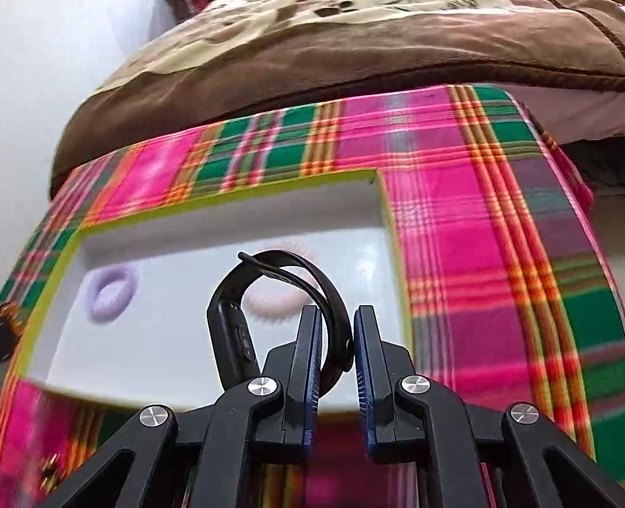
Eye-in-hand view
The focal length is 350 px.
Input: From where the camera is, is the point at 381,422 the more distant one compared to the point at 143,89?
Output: no
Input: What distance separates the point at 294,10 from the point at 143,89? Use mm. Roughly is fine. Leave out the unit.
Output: 529
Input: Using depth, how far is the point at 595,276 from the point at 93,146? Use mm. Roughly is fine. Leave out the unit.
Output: 947
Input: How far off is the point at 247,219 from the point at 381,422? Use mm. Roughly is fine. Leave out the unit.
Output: 204
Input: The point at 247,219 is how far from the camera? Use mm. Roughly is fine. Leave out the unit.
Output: 255
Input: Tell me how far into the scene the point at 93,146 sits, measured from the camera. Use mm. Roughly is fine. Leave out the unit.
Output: 724
